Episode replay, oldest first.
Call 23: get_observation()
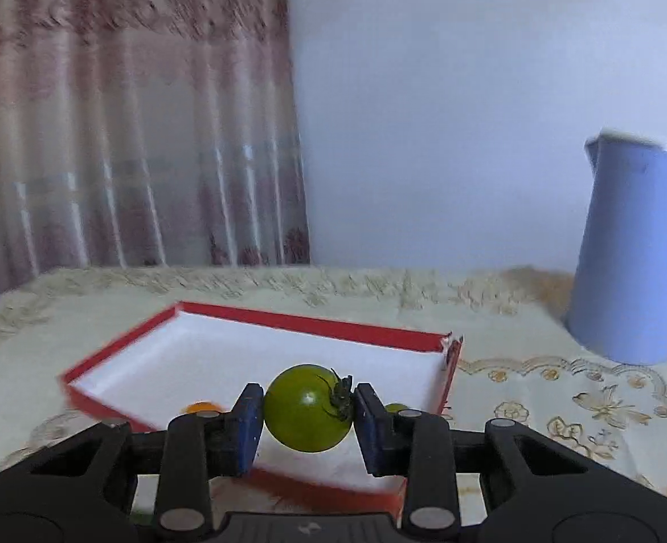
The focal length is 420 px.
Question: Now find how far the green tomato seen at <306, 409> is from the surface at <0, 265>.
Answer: About 36.6 in

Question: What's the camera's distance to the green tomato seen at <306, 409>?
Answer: About 5.0 in

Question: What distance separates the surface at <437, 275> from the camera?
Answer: About 24.5 in

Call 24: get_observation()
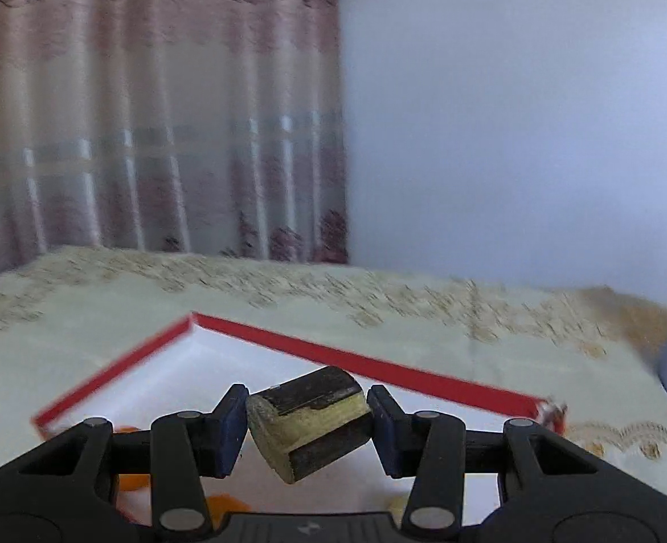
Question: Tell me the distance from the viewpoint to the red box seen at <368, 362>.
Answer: About 12.5 in

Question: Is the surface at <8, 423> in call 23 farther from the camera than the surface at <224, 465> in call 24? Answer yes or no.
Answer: Yes

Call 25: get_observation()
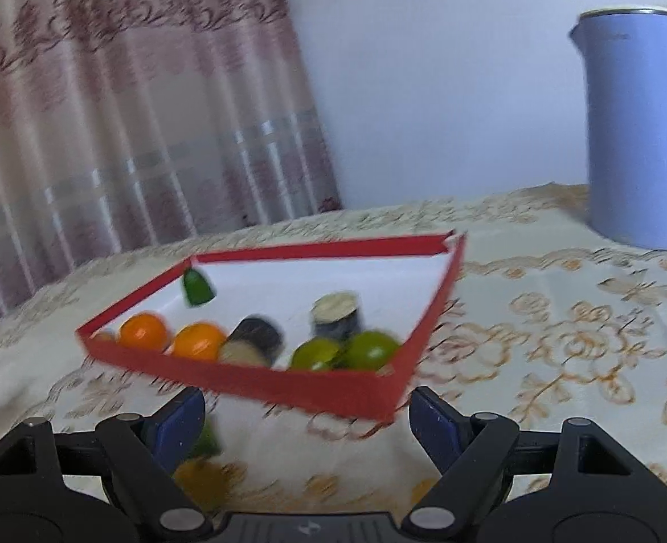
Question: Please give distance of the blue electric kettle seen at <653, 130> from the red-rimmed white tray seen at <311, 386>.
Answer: About 14.4 in

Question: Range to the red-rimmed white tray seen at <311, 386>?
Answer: About 8.9 in

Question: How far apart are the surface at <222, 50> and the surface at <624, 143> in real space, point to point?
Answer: About 45.0 in

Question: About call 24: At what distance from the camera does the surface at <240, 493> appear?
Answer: About 9.3 in

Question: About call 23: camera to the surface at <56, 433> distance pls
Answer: About 11.9 in

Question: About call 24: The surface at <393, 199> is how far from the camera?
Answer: About 46.2 in

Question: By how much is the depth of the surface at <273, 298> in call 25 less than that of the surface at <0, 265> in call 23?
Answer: 12.4 in

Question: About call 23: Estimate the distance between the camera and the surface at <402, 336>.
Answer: About 15.4 in

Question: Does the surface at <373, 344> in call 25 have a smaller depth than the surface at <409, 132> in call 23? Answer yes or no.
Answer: Yes

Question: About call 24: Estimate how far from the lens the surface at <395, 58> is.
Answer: About 40.2 in

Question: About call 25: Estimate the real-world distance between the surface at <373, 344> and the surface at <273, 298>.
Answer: About 7.3 in

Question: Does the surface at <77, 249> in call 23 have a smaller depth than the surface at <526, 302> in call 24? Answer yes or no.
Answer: No

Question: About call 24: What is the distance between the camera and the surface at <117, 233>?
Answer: About 33.9 in

